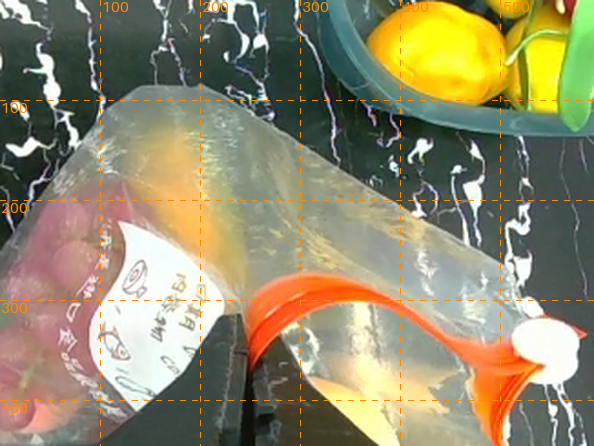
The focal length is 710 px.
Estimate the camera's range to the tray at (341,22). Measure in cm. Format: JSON {"answer_cm": 36.6}
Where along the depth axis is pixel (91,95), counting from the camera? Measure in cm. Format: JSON {"answer_cm": 38.6}
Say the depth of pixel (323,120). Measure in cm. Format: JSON {"answer_cm": 44.1}
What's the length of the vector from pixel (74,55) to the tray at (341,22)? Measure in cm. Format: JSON {"answer_cm": 14.6}
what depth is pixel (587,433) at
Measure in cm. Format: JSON {"answer_cm": 49.1}
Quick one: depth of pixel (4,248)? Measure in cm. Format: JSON {"answer_cm": 35.3}
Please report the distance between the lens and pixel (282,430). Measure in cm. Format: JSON {"answer_cm": 8.8}
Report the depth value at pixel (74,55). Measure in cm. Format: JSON {"answer_cm": 38.5}
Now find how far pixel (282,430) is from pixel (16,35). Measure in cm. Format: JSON {"answer_cm": 34.6}
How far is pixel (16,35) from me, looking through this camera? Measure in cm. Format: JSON {"answer_cm": 37.4}
